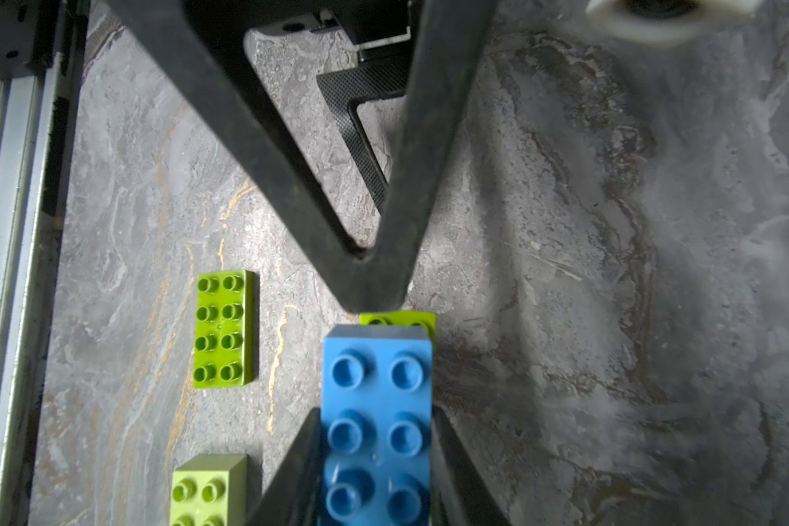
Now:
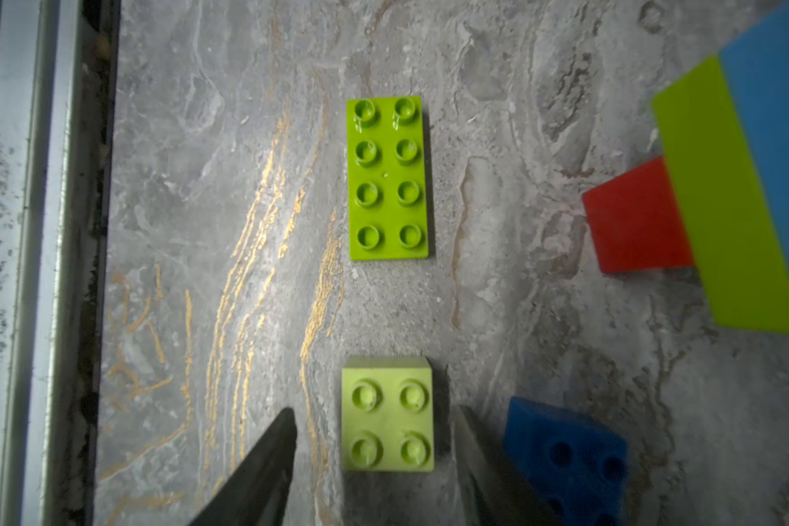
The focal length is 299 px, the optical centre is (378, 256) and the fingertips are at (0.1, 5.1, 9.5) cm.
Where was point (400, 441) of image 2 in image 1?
[201, 524]
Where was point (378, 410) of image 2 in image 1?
[193, 501]
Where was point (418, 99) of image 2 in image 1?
[242, 273]
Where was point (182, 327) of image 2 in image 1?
[89, 434]
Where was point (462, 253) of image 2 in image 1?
[277, 377]
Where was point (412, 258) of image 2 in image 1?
[234, 385]
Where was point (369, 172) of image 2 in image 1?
[209, 325]
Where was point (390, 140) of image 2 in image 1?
[222, 303]
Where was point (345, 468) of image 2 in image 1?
out of view
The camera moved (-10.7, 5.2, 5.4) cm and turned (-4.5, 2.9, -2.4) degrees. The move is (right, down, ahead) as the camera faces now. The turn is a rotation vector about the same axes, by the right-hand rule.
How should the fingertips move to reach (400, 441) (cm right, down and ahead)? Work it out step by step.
Same point in image 1: (201, 524)
Lens distortion: small
Corrected for the turn = (201, 524) rotated by (4.5, -2.9, 2.4) degrees = (182, 484)
Shift in x = 182 − 400 = -218 px
Pixels from centre = 182 − 378 = -196 px
Depth = (focal length × move right − pixels from centre × move ahead) ÷ shift = (299 × (-10.7) − (-196) × 5.4) ÷ (-218) = (-3199.3 − (-1058.4)) ÷ (-218) = -2140.9 ÷ (-218) = 9.8 cm
Right of the camera ≈ 0.7 cm
Down from the camera ≈ 5.7 cm
Offset = (right, down, depth) − fingertips = (0.7, 5.7, 9.8) − (0.1, 5.1, 9.5) = (0.6, 0.6, 0.3) cm
Between the fingers? yes
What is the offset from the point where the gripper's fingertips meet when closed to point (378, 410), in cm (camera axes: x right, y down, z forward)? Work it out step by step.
Same point in image 1: (193, 501)
Lens distortion: small
Corrected for the turn = (193, 501) rotated by (4.5, -2.9, 2.4) degrees = (174, 463)
Shift in x = 174 − 378 = -204 px
Pixels from centre = 174 − 378 = -204 px
Depth = (focal length × move right − pixels from centre × move ahead) ÷ shift = (299 × (-10.7) − (-204) × 5.4) ÷ (-204) = (-3199.3 − (-1101.6)) ÷ (-204) = -2097.7 ÷ (-204) = 10.3 cm
Right of the camera ≈ 0.0 cm
Down from the camera ≈ 5.0 cm
Offset = (right, down, depth) − fingertips = (0.0, 5.0, 10.3) − (0.1, 5.1, 9.5) = (-0.1, -0.1, 0.8) cm
Between the fingers? maybe
